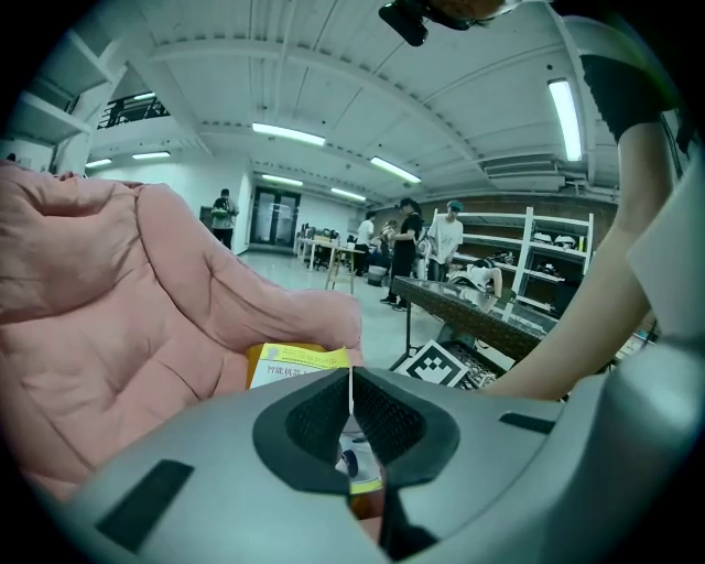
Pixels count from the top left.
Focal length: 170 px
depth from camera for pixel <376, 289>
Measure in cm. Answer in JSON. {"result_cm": 356.9}
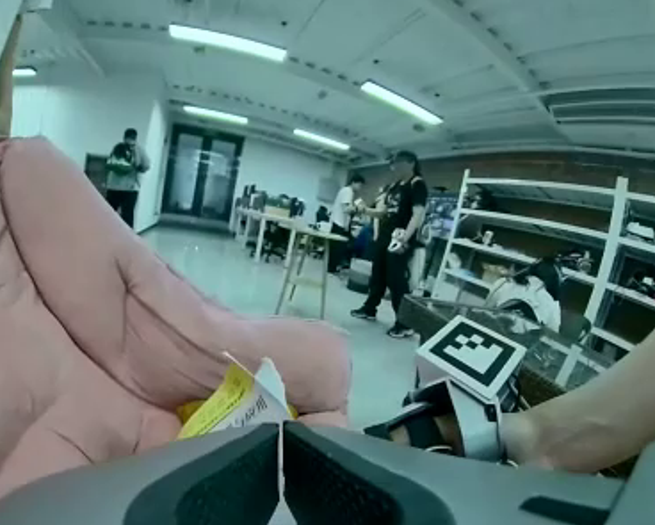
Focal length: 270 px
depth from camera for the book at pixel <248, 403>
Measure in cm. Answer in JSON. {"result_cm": 23.3}
